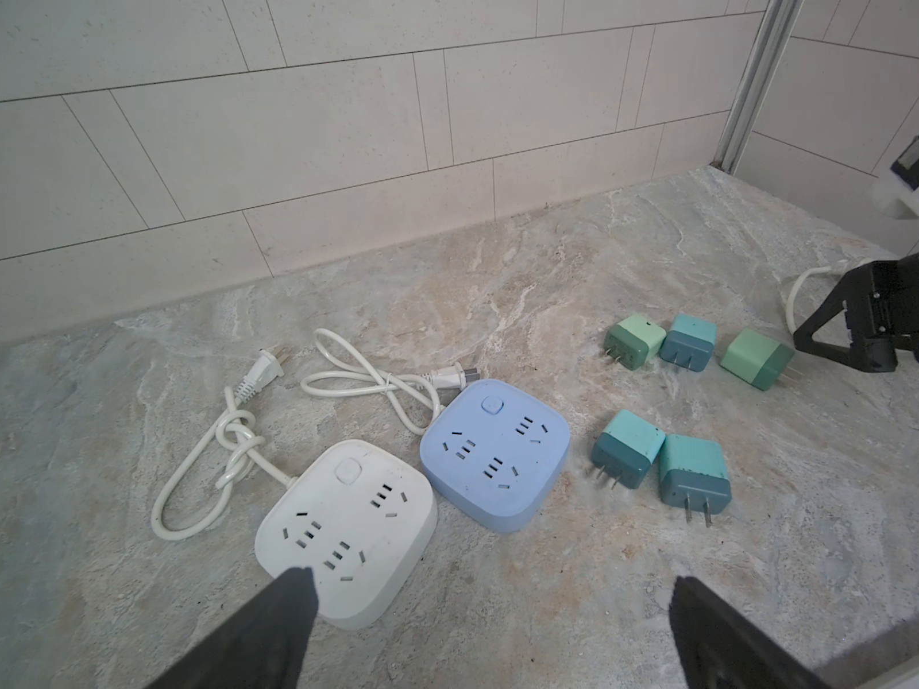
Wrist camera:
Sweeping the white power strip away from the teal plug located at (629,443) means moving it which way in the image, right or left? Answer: left
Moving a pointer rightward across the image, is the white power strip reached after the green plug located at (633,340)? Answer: no
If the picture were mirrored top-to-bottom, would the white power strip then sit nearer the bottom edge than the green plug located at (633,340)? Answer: no
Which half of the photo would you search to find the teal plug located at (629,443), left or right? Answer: right
